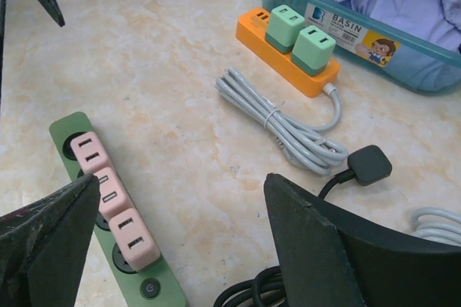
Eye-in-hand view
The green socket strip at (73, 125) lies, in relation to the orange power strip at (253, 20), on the left side of it in the image.
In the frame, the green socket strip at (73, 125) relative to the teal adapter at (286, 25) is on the left.
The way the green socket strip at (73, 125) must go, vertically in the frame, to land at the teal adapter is up.
